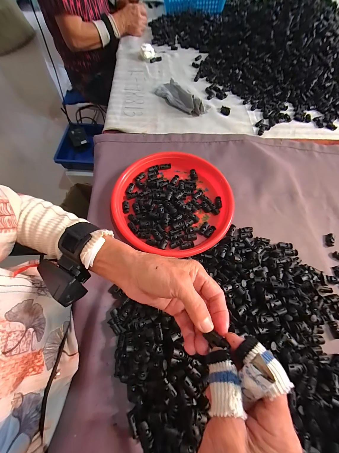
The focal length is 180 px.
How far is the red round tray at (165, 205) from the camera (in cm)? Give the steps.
Edges: (110, 205), (234, 205)
True span ≈ 27.3 cm
Span in the image = 234 − 110 = 124 px
Depth = focal length × true span ÷ span in the image = 180 × 27.3 ÷ 124 = 39.6 cm
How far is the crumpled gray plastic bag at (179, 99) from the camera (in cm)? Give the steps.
Edges: (161, 84), (203, 114)
True span ≈ 15.4 cm
Span in the image = √((203 − 161)² + (114 − 84)²) = 52 px
Depth = focal length × true span ÷ span in the image = 180 × 15.4 ÷ 52 = 53.3 cm
